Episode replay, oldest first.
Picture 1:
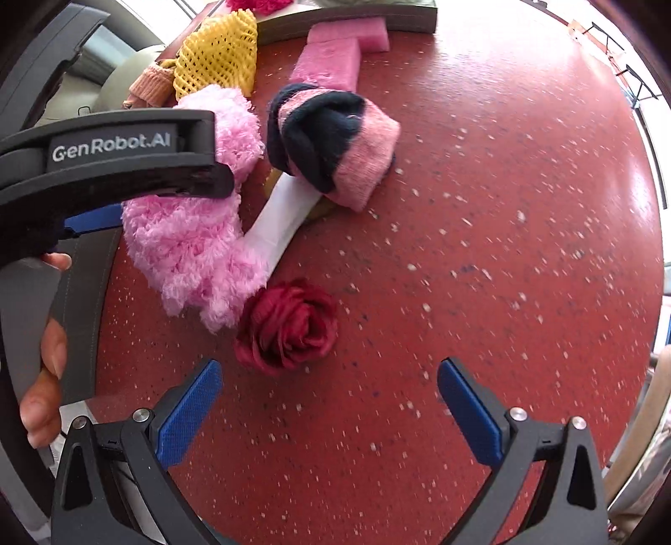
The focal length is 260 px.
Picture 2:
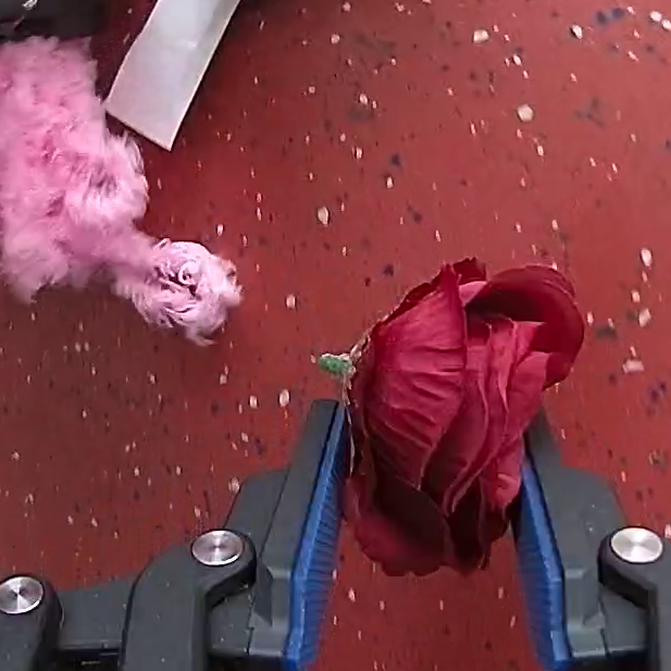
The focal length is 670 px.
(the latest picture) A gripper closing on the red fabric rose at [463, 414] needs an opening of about 1.1 inches.
